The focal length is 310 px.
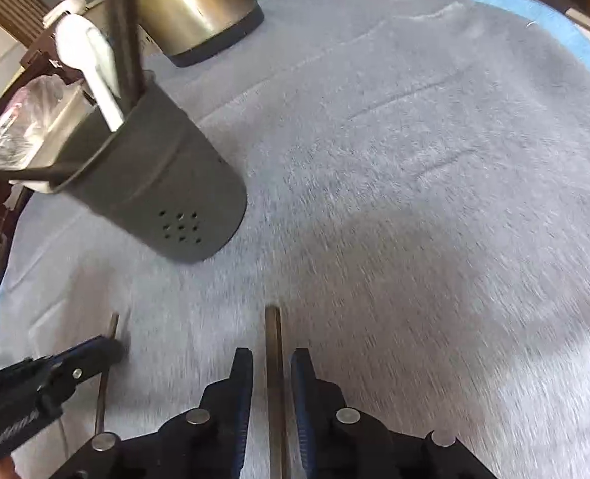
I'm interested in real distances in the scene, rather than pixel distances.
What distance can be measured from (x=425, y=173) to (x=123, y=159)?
0.483 feet

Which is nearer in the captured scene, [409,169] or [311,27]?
[409,169]

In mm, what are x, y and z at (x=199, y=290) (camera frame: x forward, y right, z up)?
(176, -56, -30)

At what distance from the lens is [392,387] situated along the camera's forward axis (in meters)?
0.116

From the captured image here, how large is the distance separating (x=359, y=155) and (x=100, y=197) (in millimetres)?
141

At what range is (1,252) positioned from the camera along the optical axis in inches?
14.85

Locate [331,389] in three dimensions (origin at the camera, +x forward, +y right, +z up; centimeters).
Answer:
(9.0, 1.2, -4.7)

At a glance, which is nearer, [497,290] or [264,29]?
[497,290]

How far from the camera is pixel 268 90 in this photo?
249 mm

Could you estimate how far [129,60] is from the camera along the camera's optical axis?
89mm

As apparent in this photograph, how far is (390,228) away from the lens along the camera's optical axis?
0.150m

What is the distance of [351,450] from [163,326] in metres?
0.145

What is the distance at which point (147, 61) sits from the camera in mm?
478

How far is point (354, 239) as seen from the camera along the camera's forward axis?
0.155m

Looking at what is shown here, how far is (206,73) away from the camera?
32.5 centimetres

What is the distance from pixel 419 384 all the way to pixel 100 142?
0.653ft

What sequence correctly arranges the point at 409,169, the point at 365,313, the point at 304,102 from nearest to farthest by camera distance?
the point at 365,313
the point at 409,169
the point at 304,102

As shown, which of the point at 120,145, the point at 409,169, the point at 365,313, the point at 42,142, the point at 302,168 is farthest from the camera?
the point at 42,142

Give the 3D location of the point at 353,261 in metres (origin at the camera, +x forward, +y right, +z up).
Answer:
(0.149, 0.029, -0.011)

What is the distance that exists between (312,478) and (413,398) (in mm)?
68

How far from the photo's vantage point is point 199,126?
0.264 m

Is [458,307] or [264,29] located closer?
[458,307]

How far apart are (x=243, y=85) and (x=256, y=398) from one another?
265 mm
